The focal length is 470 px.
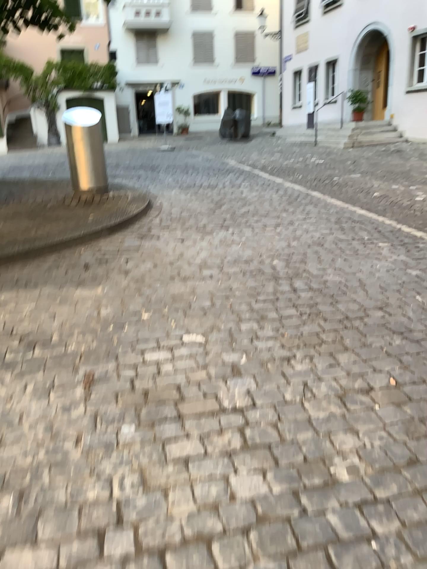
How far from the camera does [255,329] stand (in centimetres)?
300

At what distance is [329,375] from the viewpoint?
2.50 metres

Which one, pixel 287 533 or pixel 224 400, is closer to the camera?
pixel 287 533

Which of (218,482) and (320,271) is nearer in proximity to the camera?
(218,482)

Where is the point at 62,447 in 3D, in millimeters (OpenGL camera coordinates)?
(-614, -689, -1929)

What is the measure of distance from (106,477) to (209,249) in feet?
9.85

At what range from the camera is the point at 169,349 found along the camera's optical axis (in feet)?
8.98

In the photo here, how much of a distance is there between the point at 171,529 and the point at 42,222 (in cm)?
389

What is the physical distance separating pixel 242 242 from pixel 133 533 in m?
3.52

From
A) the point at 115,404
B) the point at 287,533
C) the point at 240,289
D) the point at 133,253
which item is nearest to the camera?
the point at 287,533

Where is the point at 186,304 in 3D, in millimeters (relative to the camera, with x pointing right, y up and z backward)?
(-182, -186, -3340)

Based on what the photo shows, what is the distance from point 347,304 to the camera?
11.2 feet

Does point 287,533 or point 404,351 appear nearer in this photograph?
point 287,533

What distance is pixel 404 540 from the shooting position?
61.2 inches

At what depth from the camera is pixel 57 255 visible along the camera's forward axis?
422cm

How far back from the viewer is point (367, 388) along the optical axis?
239 centimetres

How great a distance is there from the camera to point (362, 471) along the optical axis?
1.85 metres

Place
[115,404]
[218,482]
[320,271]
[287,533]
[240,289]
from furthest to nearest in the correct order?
1. [320,271]
2. [240,289]
3. [115,404]
4. [218,482]
5. [287,533]

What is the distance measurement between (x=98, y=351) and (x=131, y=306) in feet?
2.10

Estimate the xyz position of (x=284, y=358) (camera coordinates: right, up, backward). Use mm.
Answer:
(407, -450, -2664)

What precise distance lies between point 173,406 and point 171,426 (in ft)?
0.48

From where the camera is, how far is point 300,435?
2.04m

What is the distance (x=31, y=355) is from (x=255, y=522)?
1589 millimetres
